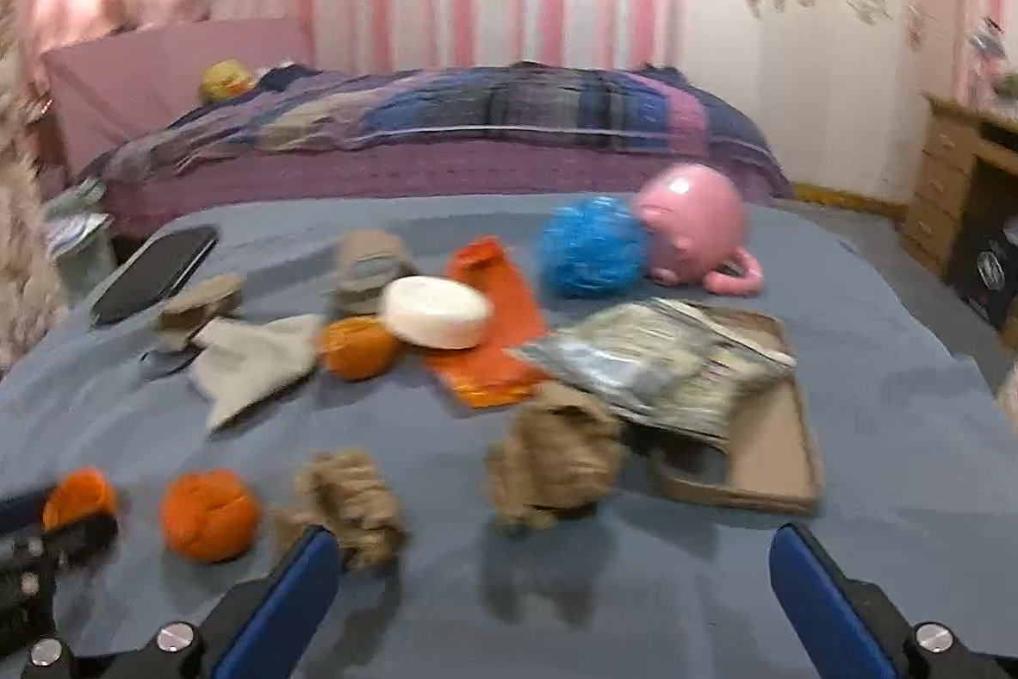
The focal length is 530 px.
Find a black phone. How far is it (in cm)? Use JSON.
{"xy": [170, 258], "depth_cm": 36.9}
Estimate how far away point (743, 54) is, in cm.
206.6
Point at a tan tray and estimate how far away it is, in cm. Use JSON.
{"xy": [772, 461], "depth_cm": 21.3}
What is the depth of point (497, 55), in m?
2.701
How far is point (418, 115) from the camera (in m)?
1.160
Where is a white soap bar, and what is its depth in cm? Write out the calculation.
Pixel: (437, 314)
Endpoints: (380, 305), (487, 320)
Apparent span = √((487 - 380)² + (320 - 305)²) = 108 px
Actual span ≈ 5.9 cm
Distance = focal length × actual span / apparent span = 530 × 5.9 / 108 = 29.0 cm
